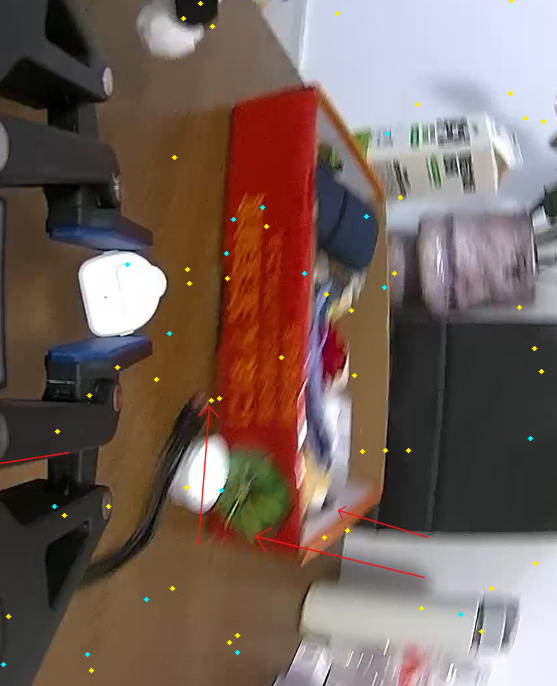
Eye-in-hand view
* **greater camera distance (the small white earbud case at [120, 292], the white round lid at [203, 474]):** the white round lid
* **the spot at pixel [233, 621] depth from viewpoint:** 35.8 centimeters
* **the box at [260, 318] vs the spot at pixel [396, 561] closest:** the box at [260, 318]
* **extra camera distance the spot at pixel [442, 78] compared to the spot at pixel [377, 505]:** 24.0 centimeters
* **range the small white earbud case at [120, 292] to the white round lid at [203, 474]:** 18.9 centimeters
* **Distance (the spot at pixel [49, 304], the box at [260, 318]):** 14.3 centimeters
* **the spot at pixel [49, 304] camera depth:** 20.5 centimeters
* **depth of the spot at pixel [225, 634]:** 34.3 centimeters
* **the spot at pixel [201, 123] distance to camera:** 31.5 centimeters
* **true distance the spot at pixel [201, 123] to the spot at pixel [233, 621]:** 38.3 centimeters
